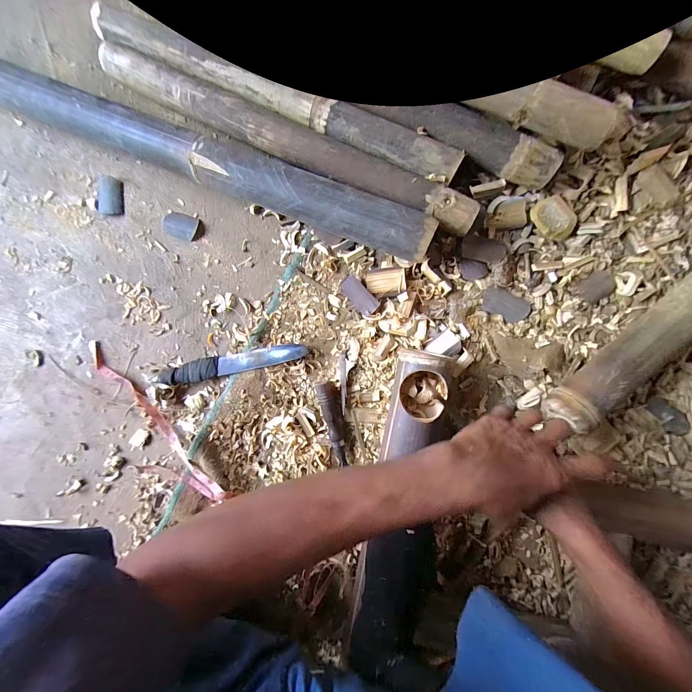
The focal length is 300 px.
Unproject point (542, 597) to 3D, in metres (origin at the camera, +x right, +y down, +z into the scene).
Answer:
(0.308, 0.394, 0.466)

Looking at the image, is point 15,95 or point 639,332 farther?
point 15,95

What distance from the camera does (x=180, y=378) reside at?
498mm

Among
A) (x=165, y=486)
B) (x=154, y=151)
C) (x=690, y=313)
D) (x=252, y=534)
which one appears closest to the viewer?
(x=252, y=534)

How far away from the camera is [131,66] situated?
46.7 centimetres

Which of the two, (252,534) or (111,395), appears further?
(111,395)

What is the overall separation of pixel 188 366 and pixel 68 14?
2.192 feet

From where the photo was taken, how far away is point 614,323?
463mm

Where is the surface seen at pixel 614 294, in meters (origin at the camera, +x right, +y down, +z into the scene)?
(0.414, -0.079, 0.459)

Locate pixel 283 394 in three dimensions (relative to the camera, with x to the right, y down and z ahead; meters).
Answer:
(-0.105, 0.082, 0.501)

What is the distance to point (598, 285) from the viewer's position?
0.456 metres

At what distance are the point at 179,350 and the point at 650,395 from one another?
2.512 feet

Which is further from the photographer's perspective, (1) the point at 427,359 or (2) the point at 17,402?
(2) the point at 17,402

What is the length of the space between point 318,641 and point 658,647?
1.454 ft

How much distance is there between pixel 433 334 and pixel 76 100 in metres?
0.660

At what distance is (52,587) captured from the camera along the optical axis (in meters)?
0.147

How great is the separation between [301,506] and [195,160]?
1.614 ft

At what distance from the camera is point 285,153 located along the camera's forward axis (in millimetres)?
461

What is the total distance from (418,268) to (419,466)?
332 millimetres

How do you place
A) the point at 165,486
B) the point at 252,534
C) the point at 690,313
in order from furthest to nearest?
the point at 165,486 → the point at 690,313 → the point at 252,534

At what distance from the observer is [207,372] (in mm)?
497

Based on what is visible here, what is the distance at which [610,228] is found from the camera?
0.457 m

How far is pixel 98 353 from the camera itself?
52.3 centimetres
